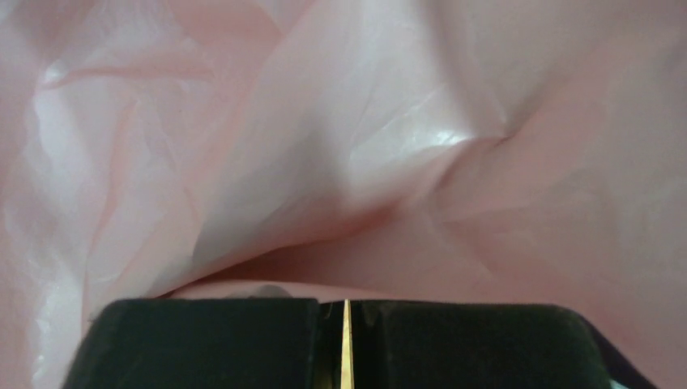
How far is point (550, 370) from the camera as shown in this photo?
0.097 ft

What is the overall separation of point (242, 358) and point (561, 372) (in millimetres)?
27

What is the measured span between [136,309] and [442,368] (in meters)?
0.029

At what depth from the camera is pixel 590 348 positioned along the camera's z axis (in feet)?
0.101

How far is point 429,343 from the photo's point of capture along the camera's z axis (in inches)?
1.22

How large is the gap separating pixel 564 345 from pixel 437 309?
11 mm

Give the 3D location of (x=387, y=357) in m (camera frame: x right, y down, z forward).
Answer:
(0.003, 0.014, 0.031)

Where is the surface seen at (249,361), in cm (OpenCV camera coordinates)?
(-0.9, 1.4, 3.0)

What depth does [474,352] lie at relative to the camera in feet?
0.100

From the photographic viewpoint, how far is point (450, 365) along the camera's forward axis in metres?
0.030

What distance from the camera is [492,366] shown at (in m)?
0.030

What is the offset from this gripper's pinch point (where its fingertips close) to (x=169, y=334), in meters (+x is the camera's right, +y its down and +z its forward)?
(-0.016, -0.006, -0.118)

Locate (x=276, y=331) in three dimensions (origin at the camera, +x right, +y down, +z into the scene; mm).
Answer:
(-7, 12, 32)

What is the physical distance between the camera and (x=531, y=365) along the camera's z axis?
0.030m

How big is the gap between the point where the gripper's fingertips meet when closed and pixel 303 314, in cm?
11.5

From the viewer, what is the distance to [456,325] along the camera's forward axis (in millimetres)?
32

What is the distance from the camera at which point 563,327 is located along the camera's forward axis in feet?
0.105
